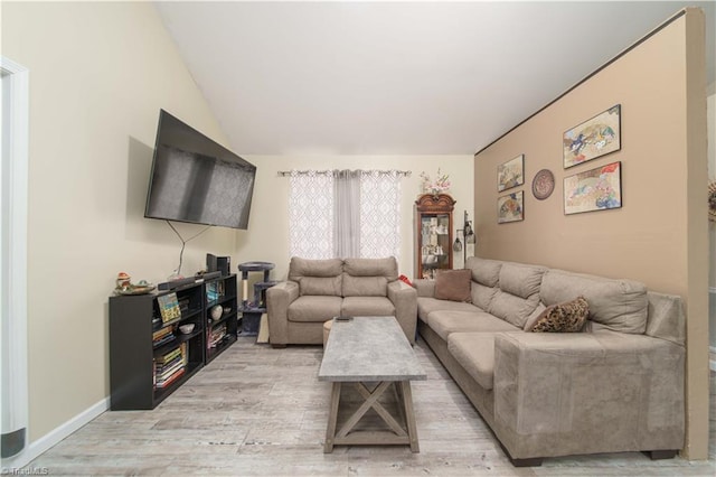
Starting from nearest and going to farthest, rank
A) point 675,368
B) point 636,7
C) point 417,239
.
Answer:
point 675,368 < point 636,7 < point 417,239

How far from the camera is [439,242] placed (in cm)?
376

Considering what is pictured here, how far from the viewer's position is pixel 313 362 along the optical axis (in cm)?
246

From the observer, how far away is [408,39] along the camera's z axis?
2.34m

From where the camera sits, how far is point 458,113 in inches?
122

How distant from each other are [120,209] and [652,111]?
12.0ft

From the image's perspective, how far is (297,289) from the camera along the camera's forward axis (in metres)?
3.16

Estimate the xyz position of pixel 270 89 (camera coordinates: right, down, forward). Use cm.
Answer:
(-98, -167, 285)

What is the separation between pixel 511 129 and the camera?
3074 millimetres

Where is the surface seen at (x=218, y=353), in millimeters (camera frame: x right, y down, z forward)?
(-1423, 1172, 2600)

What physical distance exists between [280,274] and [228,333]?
1094mm

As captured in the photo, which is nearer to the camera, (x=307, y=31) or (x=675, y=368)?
(x=675, y=368)

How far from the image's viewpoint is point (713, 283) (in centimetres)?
228

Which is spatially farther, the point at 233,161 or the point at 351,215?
the point at 351,215

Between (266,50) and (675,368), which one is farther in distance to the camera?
(266,50)

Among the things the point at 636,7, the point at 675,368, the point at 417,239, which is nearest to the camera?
the point at 675,368

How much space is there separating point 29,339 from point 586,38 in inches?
174

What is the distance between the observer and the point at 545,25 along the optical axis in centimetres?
214

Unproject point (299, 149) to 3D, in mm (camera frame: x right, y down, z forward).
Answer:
(-852, -1290, 3689)

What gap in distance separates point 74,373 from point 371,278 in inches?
106

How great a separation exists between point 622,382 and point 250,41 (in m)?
3.71

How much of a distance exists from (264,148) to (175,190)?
72.1 inches

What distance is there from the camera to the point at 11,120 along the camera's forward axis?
1313 mm
